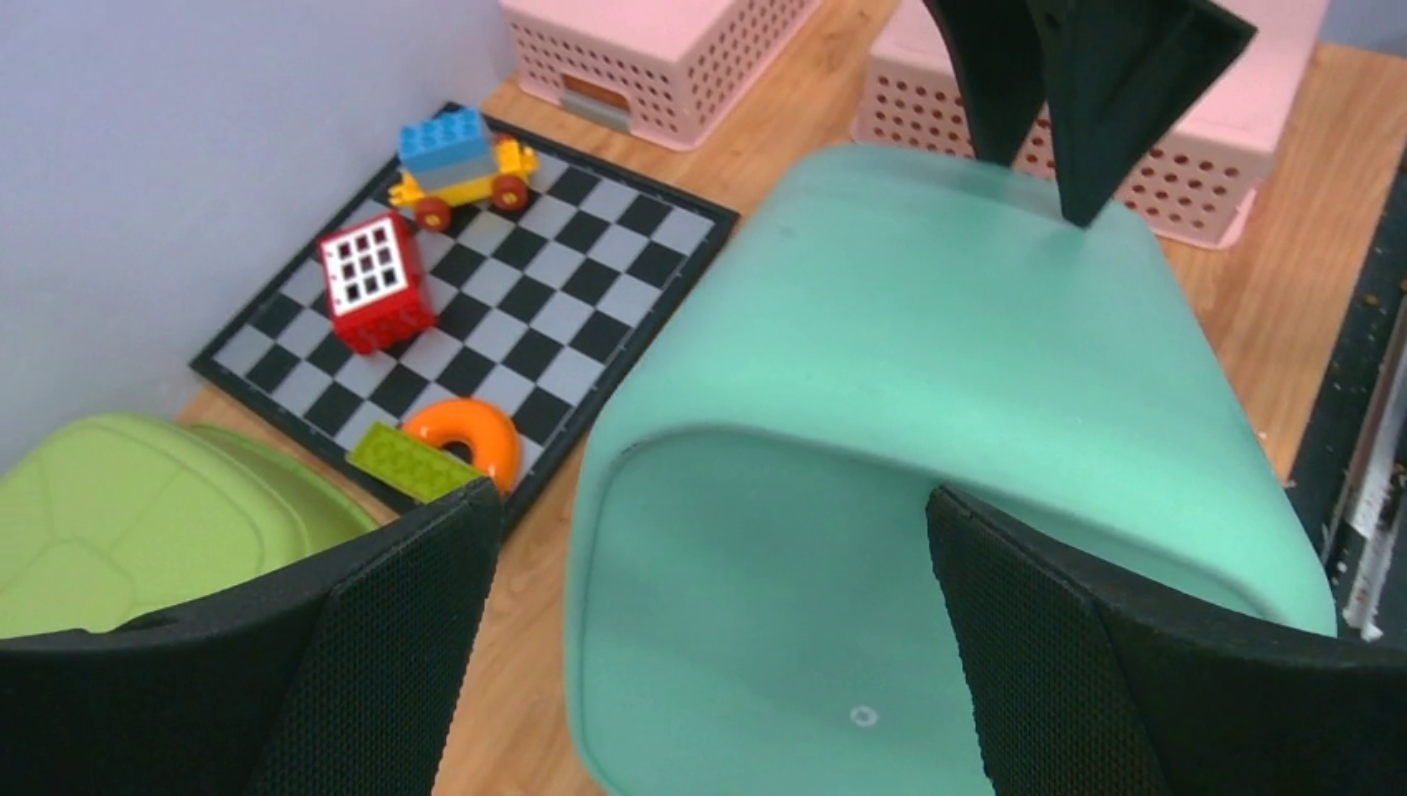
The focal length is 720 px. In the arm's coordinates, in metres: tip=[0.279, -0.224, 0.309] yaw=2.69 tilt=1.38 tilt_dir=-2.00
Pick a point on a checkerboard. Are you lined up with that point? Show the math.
Checkerboard: at (559, 277)
Where the gripper would land if lowered straight down: (731, 536)
Gap right in the image: about -0.165 m
Gap up in the image: about 0.288 m
Image right, in the arm's axes = (cos(yaw), sin(yaw)) = (cos(2.69), sin(2.69)) = (-0.900, 0.436)
Image up, in the arm's axes = (-sin(yaw), cos(yaw)) = (-0.436, -0.900)
Move = gap right * image right + gap up * image up = -0.165 * (-0.900, 0.436) + 0.288 * (-0.436, -0.900) = (0.023, -0.331) m
Goal = tip + move = (0.279, -0.224) + (0.023, -0.331) = (0.302, -0.555) m
Distance to move = sqrt(0.023^2 + (-0.331)^2) = 0.332 m
Lined up (within 0.02 m)? 0.332 >= 0.02, so no
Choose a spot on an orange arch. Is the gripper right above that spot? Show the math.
Orange arch: at (462, 422)
Where the gripper would land if lowered straight down: (731, 536)
Gap right in the image: about -0.213 m
Gap up in the image: about 0.162 m
Image right, in the arm's axes = (cos(yaw), sin(yaw)) = (cos(2.69), sin(2.69)) = (-0.900, 0.436)
Image up, in the arm's axes = (-sin(yaw), cos(yaw)) = (-0.436, -0.900)
Move = gap right * image right + gap up * image up = -0.213 * (-0.900, 0.436) + 0.162 * (-0.436, -0.900) = (0.121, -0.239) m
Goal = tip + move = (0.279, -0.224) + (0.121, -0.239) = (0.400, -0.463) m
Distance to move = sqrt(0.121^2 + (-0.239)^2) = 0.268 m
Lined up (within 0.02 m)? 0.268 >= 0.02, so no
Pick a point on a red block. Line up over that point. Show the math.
Red block: at (379, 297)
Where the gripper would land if lowered straight down: (731, 536)
Gap right in the image: about -0.285 m
Gap up in the image: about 0.256 m
Image right, in the arm's axes = (cos(yaw), sin(yaw)) = (cos(2.69), sin(2.69)) = (-0.900, 0.436)
Image up, in the arm's axes = (-sin(yaw), cos(yaw)) = (-0.436, -0.900)
Move = gap right * image right + gap up * image up = -0.285 * (-0.900, 0.436) + 0.256 * (-0.436, -0.900) = (0.145, -0.355) m
Goal = tip + move = (0.279, -0.224) + (0.145, -0.355) = (0.424, -0.579) m
Distance to move = sqrt(0.145^2 + (-0.355)^2) = 0.383 m
Lined up before the move (within 0.02 m)? 0.383 >= 0.02, so no
